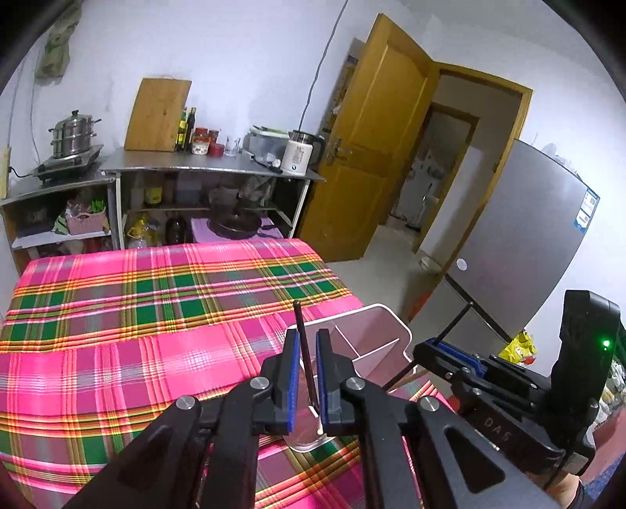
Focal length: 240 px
Which one is closer to the lens, the spot at pixel (232, 121) or the spot at pixel (141, 342), in this image?
[A] the spot at pixel (232, 121) [B] the spot at pixel (141, 342)
B

Where along the depth axis is the spot at pixel (377, 100), counting from the camera?
[A] 213 cm [B] 369 cm [C] 71 cm [D] 123 cm
D

Tell me the distance from the viewpoint to the spot at pixel (500, 341).
[A] 129 cm [B] 81 cm
B

Estimate the camera's range to the spot at pixel (458, 384).
[A] 13 cm [B] 27 cm [C] 19 cm [D] 9 cm
A

How far is the spot at pixel (425, 240) from where the picture was taken?
[A] 290 cm [B] 185 cm
A

From the camera, how far is the spot at pixel (388, 269)?
[A] 234 cm [B] 404 cm
A

